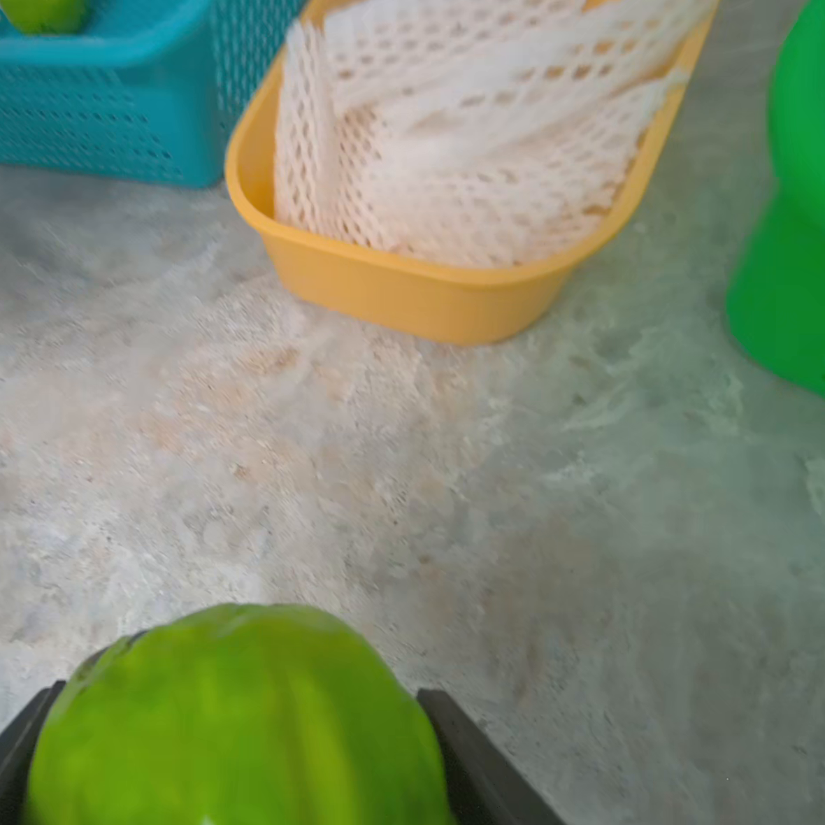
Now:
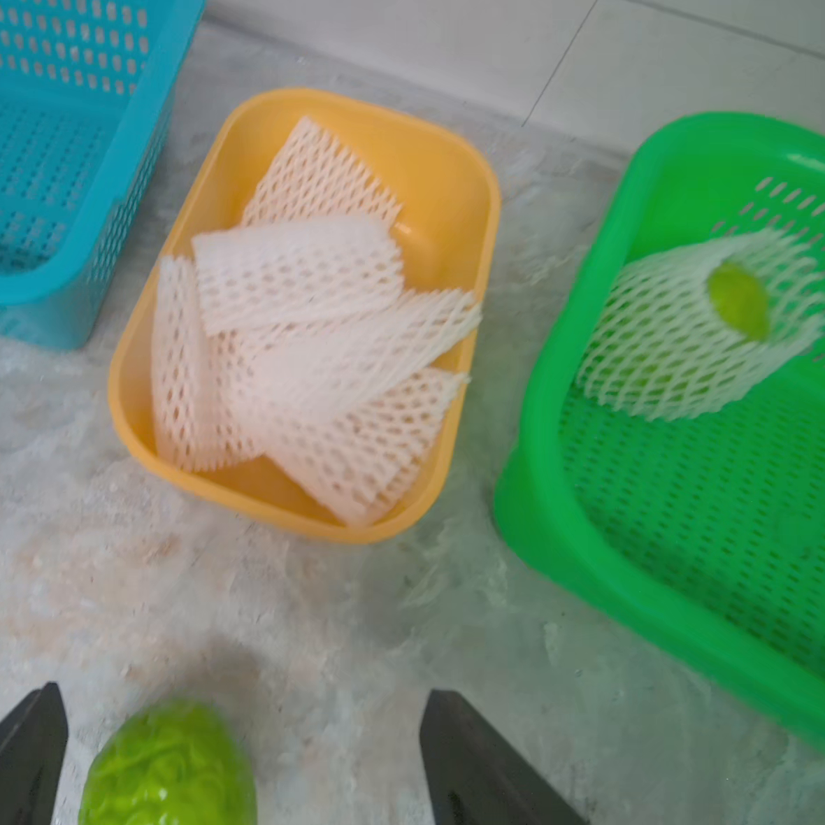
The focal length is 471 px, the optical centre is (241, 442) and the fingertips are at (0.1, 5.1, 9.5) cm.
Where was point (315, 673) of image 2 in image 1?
[442, 490]
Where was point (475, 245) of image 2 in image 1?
out of view
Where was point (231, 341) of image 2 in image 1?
[358, 126]
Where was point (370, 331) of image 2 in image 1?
[542, 46]
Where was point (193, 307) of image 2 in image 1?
[320, 81]
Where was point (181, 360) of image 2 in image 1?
[304, 139]
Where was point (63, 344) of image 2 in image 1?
[198, 177]
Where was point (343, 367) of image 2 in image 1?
[502, 97]
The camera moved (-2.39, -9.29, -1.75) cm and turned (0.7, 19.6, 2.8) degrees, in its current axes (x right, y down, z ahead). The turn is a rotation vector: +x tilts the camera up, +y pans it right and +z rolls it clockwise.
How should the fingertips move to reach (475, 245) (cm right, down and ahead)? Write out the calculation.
In image 1: out of view, so can't triangulate
Depth ≈ 26.6 cm
Right of the camera ≈ 13.3 cm
Down from the camera ≈ -10.4 cm
Offset = (right, down, depth) - fingertips = (13.3, -10.4, 26.6) - (0.1, 5.1, 9.5) = (13.2, -15.5, 17.1) cm
Would the fingertips close on that exact spot? no
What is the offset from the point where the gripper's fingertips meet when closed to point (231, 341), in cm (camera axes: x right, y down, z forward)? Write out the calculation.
In image 1: (358, 126)
Lens distortion: small
Corrected for the turn = (358, 126) rotated by (-0.7, -19.6, -2.8) degrees = (179, 139)
Disparity in y = 139 - 341 = -202 px
Pixels from centre = 139 - 442 = -303 px
Depth = (focal length × move down - pixels from centre × move ahead) / disparity = (471 × (-9.29) - (-303) × (-1.75)) / (-202) = (-4375.59 - 530.25) / (-202) = -4905.84 / (-202) = 24.3 cm
Right of the camera ≈ -0.5 cm
Down from the camera ≈ -4.8 cm
Offset = (right, down, depth) - fingertips = (-0.5, -4.8, 24.3) - (0.1, 5.1, 9.5) = (-0.6, -9.9, 14.8) cm
Would the fingertips close on that exact spot? no
